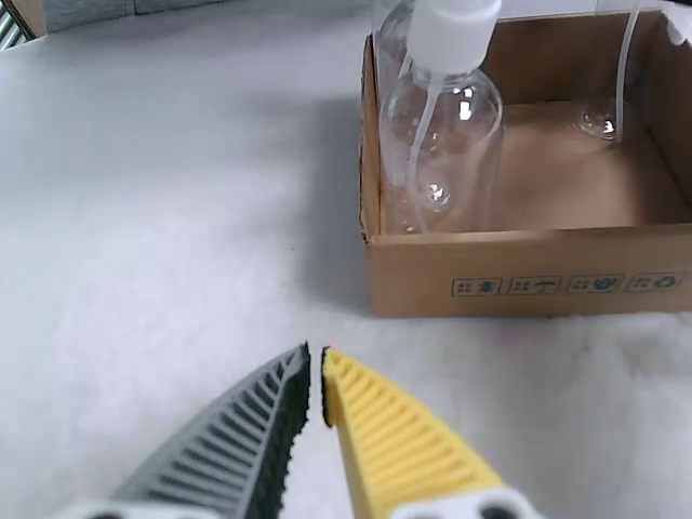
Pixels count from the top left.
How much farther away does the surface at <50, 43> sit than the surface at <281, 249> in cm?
17.5 centimetres.
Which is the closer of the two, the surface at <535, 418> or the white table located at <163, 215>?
The surface at <535, 418>.
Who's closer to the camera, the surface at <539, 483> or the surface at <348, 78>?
The surface at <539, 483>.
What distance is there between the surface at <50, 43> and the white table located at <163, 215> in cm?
28.4 centimetres.
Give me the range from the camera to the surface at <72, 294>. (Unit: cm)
28.0 centimetres.
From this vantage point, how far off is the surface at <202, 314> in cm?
26.4 centimetres.
